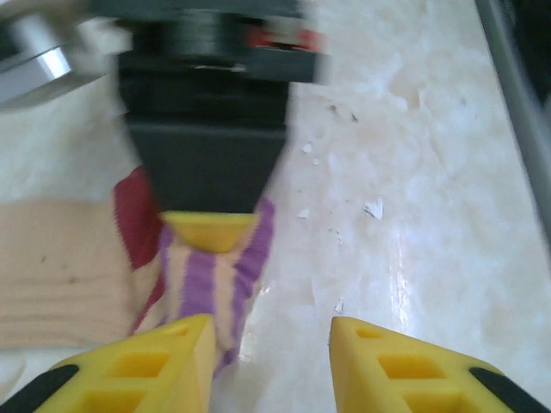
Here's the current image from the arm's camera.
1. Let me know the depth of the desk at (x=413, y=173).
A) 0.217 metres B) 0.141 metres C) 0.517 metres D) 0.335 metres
A) 0.217 metres
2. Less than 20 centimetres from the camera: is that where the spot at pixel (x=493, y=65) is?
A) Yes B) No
B) No
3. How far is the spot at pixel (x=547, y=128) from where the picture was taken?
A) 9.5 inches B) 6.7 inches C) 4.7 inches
A) 9.5 inches
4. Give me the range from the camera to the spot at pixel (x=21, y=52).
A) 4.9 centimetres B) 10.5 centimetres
B) 10.5 centimetres
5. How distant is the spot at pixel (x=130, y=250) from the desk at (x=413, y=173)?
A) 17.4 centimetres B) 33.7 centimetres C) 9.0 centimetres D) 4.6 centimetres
A) 17.4 centimetres
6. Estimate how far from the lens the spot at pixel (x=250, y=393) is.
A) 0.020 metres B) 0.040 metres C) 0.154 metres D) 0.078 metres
C) 0.154 metres
